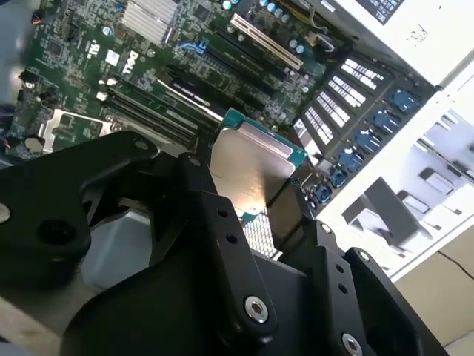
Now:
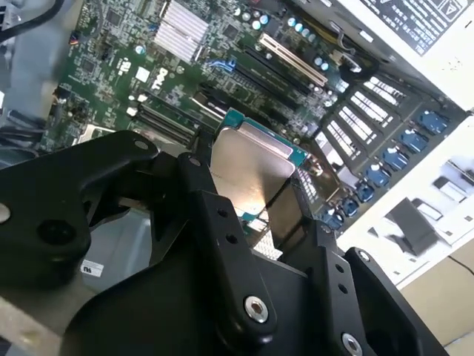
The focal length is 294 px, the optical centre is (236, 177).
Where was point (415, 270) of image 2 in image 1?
[404, 266]
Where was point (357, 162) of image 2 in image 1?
[330, 146]
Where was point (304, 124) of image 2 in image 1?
[281, 111]
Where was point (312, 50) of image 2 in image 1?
[287, 31]
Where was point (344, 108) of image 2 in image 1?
[322, 94]
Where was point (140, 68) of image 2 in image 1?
[109, 51]
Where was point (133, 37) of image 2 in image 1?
[100, 18]
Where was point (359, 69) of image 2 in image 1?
[332, 49]
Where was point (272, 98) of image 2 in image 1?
[247, 83]
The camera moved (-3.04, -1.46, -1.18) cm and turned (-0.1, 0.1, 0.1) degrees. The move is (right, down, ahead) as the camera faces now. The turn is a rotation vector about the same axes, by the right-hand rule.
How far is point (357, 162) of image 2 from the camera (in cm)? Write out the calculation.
In image 1: (330, 146)
Lens distortion: small
With the camera's turn undone = (330, 146) rotated by (0.1, -0.1, -0.1) degrees = (329, 145)
Disparity in x = 329 - 357 = -28 px
Pixels from centre = 329 - 236 = 93 px
Depth = (focal length * move right - pixels from centre * move ahead) / disparity = (294 * (-3.04) - 93 * (-1.18)) / (-28) = (-893.76 - (-109.74)) / (-28) = -784.02 / (-28) = 28.0 cm
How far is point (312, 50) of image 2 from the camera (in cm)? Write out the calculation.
In image 1: (287, 31)
Lens distortion: small
With the camera's turn undone = (287, 31) rotated by (0.1, -0.1, -0.1) degrees = (286, 30)
Disparity in x = 286 - 312 = -26 px
Pixels from centre = 286 - 236 = 50 px
Depth = (focal length * move right - pixels from centre * move ahead) / disparity = (294 * (-3.04) - 50 * (-1.18)) / (-26) = (-893.76 - (-59)) / (-26) = -834.76 / (-26) = 32.1 cm
